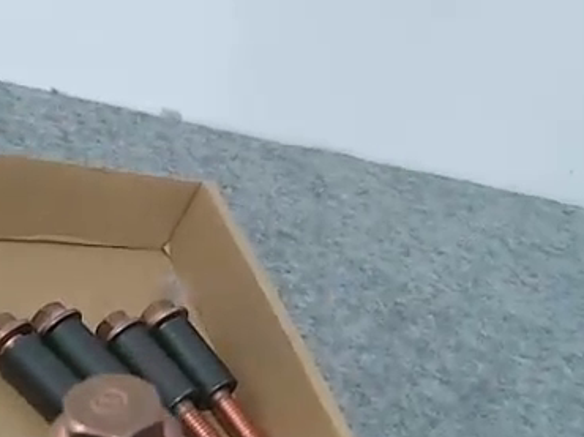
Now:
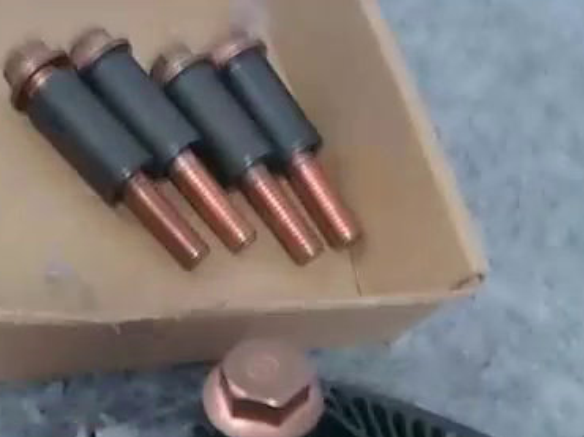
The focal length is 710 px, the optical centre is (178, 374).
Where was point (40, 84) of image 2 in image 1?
[8, 345]
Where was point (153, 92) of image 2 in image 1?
[99, 348]
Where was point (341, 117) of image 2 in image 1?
[250, 361]
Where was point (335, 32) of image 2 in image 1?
[239, 300]
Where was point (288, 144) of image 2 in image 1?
[208, 384]
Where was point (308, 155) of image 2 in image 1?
[225, 392]
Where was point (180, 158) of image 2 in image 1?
hidden
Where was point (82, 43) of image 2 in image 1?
[42, 313]
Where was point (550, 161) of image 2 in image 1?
[425, 388]
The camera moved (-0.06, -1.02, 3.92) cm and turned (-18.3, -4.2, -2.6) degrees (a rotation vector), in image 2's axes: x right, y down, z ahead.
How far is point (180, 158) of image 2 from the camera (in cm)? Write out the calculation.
Match in image 1: hidden, so can't triangulate
Estimated depth ~ 20.9 cm
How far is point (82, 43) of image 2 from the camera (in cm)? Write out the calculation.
Match in image 1: (42, 313)
Lens distortion: small
Without the rotation = (42, 313) rotated by (18.3, 4.2, 2.6) degrees = (95, 66)
Shift in y = 66 - 43 = 23 px
Pixels from centre = 66 - 374 = -308 px
Depth = (focal length * move down - pixels from centre * move ahead) / shift = (710 * (-1.02) - (-308) * 3.92) / 23 = (-724.2 - (-1207.36)) / 23 = 483.16 / 23 = 21.0 cm
